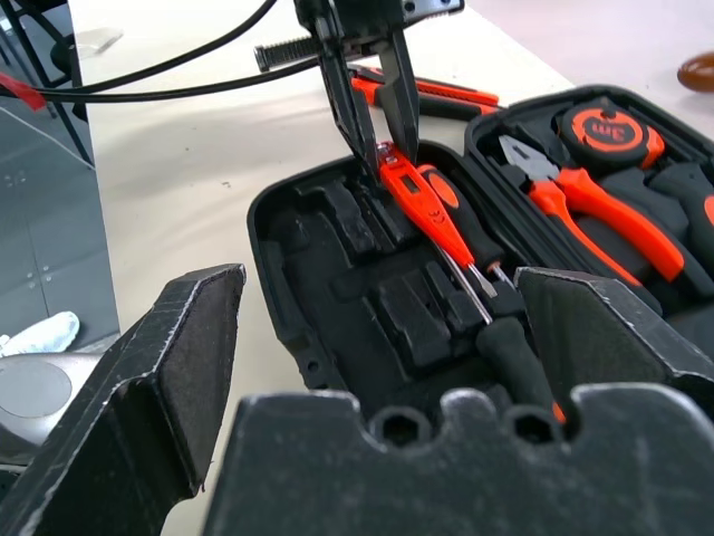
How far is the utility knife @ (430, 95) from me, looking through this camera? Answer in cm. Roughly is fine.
35 cm
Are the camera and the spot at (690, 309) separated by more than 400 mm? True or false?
False
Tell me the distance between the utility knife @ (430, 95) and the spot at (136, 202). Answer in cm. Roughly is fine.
24 cm
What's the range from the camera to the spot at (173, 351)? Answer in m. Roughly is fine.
0.06 m
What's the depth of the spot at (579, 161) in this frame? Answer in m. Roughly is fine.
0.29 m
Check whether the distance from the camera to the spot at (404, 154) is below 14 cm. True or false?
False
